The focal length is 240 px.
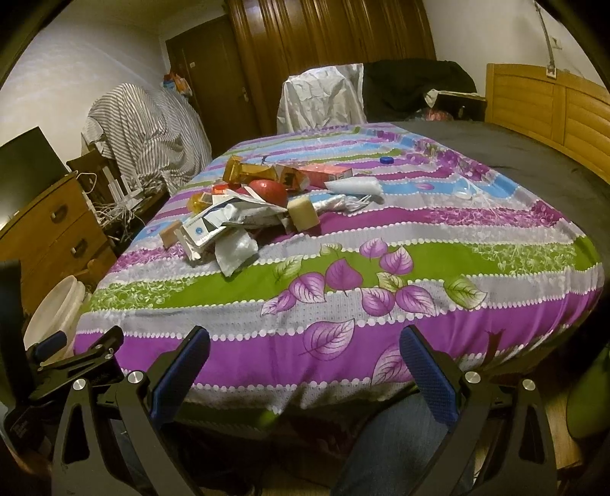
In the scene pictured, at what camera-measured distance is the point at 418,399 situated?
15.3 cm

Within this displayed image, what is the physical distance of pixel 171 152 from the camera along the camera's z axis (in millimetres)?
1350

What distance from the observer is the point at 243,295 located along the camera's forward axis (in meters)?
0.241

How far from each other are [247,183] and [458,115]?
1.729 m

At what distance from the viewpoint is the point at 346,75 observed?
1359 mm

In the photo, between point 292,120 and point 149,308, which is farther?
point 292,120

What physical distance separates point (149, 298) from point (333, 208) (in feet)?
0.996

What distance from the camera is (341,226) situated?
32.0cm

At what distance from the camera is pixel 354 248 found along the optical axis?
27.2 cm

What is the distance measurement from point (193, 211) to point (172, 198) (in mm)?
223

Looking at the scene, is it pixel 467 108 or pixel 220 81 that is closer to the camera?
pixel 467 108

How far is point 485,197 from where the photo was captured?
1.089ft

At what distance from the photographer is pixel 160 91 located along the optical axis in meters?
1.428

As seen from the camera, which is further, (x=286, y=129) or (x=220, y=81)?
(x=220, y=81)

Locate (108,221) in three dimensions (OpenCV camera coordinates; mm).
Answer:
(-1002, -202, 876)

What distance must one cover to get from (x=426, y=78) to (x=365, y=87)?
1.733 ft

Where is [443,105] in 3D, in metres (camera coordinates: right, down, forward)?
(1.003, -1.109, 1.180)
